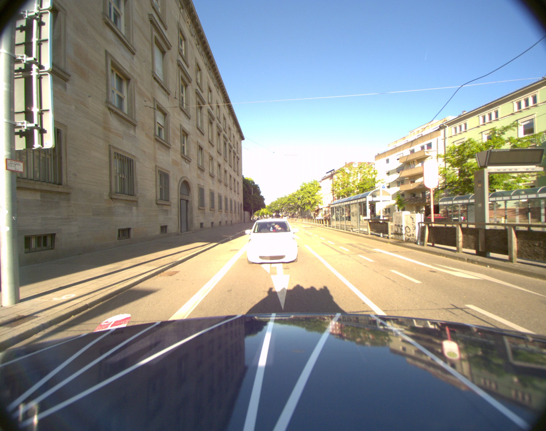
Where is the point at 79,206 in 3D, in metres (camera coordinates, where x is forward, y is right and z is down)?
(7.31, -7.44, -0.42)

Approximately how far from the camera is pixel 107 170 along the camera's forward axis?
8603mm

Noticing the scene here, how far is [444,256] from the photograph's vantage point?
6.50 m

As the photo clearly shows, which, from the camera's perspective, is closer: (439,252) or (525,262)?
(525,262)

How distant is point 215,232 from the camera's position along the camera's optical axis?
64.4 ft

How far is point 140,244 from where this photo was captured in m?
10.6

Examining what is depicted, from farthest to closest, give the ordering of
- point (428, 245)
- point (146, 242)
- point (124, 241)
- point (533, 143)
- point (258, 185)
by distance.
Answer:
point (258, 185) → point (533, 143) → point (146, 242) → point (124, 241) → point (428, 245)

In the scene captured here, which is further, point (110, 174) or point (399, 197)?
point (399, 197)

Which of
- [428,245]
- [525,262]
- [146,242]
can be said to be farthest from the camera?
[146,242]

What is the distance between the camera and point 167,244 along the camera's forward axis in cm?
1095

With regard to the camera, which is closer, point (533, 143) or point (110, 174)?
point (110, 174)

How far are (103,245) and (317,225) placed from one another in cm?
2355

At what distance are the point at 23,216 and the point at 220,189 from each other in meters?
20.9

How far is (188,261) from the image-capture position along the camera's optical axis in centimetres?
760

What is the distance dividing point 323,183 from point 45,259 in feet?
239

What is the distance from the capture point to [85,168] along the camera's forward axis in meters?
7.61

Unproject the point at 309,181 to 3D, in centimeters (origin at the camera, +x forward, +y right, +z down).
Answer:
(7183, 1347, -1367)

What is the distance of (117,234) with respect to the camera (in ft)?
30.3

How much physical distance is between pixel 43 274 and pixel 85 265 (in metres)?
1.03

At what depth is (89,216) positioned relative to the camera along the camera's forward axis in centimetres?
773

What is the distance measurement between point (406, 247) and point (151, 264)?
10.3m

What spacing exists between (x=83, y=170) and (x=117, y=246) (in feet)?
11.5

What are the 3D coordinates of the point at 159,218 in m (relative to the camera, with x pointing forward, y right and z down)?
(12.40, -7.37, 0.04)
